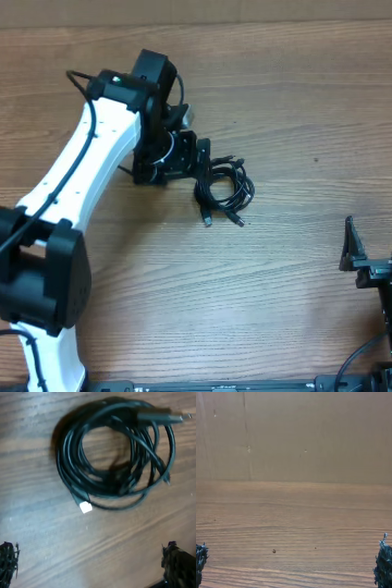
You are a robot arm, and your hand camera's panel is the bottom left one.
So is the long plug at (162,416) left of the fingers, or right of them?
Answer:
From what I can see, right.
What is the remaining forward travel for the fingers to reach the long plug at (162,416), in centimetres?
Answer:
5.5 cm along the approach axis.
